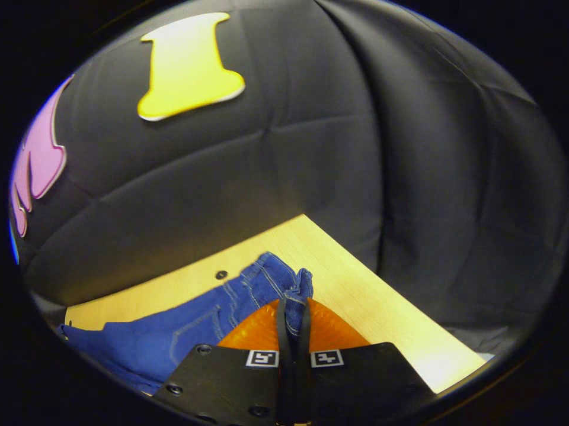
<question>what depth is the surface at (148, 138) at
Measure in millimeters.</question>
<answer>I'd say 180 millimeters.</answer>
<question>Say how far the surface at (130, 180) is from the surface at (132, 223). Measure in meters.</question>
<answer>Approximately 0.081 meters.</answer>
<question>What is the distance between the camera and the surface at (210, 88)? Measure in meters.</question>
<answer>0.181 meters, roughly.</answer>
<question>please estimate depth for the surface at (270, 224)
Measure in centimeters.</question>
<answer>Depth: 36.4 centimeters.</answer>
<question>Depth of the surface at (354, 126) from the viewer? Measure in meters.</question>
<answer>0.314 meters from the camera.</answer>
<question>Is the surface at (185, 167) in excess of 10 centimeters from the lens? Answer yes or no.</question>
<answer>yes</answer>
